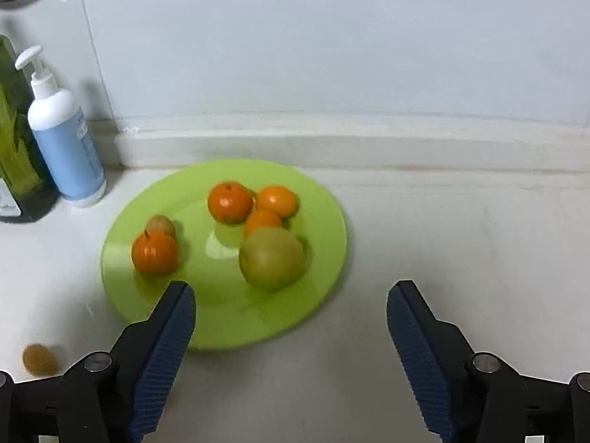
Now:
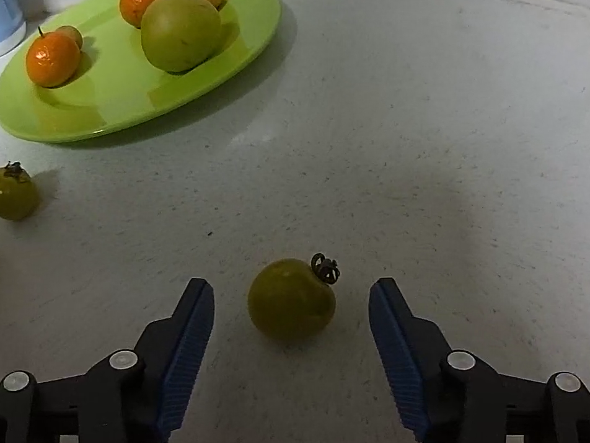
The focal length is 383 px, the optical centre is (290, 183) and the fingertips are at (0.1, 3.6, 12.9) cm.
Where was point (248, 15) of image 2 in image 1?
[320, 232]
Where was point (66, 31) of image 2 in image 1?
[163, 224]
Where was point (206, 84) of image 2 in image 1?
[297, 315]
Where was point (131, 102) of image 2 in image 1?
[233, 313]
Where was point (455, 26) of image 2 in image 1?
[484, 227]
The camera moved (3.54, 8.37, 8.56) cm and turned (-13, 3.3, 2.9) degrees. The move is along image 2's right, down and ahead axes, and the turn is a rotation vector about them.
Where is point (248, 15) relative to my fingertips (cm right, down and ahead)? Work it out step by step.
Match in image 1: (320, 232)
Lens distortion: too large to triangulate
Estimated depth ~ 24.8 cm
Right of the camera ~ -2.9 cm
Down from the camera ~ -11.7 cm
Offset = (right, down, depth) - fingertips = (-2.9, -11.7, 24.8) - (0.1, 3.6, 12.9) = (-3.0, -15.3, 11.9) cm
Would the fingertips close on that exact spot? no
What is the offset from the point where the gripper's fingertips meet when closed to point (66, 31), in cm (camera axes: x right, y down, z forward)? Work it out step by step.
Match in image 1: (163, 224)
Lens distortion: too large to triangulate
Estimated depth ~ 23.8 cm
Right of the camera ~ -17.0 cm
Down from the camera ~ -11.5 cm
Offset = (right, down, depth) - fingertips = (-17.0, -11.5, 23.8) - (0.1, 3.6, 12.9) = (-17.1, -15.1, 10.9) cm
Would the fingertips close on that exact spot? no
